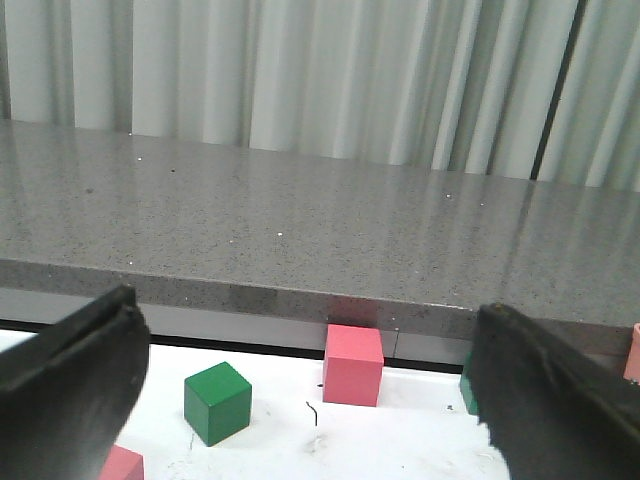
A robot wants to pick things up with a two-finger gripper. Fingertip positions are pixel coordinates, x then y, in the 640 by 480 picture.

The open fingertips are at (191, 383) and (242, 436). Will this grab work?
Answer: Yes

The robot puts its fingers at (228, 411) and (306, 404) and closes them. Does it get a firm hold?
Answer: No

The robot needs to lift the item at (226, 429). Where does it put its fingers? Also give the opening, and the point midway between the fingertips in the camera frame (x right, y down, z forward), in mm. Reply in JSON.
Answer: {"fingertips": [[175, 413], [257, 402]], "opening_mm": 78, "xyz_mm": [-102, 187, 486]}

